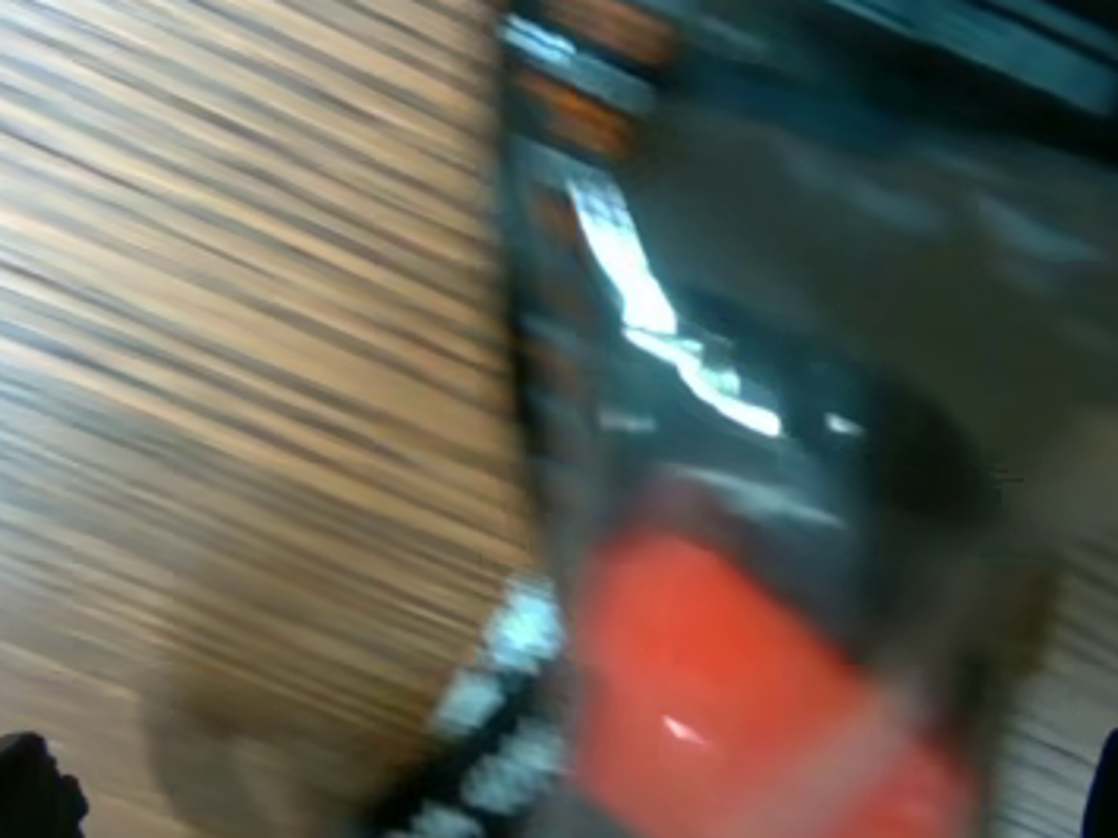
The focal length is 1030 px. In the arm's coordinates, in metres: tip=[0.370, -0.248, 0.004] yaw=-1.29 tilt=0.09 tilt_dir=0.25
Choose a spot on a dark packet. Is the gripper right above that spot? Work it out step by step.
Dark packet: at (735, 584)
Spot straight below the gripper: (569, 709)
Offset right in the image ≈ 0.014 m
Offset up in the image ≈ 0.021 m
Image right, in the arm's axes = (cos(yaw), sin(yaw)) = (cos(-1.29), sin(-1.29)) = (0.277, -0.961)
Image up, in the arm's axes = (-sin(yaw), cos(yaw)) = (0.961, 0.277)
Move = offset right × image right + offset up × image up = 0.014 × (0.277, -0.961) + 0.021 × (0.961, 0.277) = (0.024, -0.008) m
New position = tip + move = (0.370, -0.248) + (0.024, -0.008) = (0.394, -0.256) m
Length of the move = √(0.024² + (-0.008)²) = 0.025 m
Lined up (within 0.02 m)? 0.025 ≥ 0.02, so no
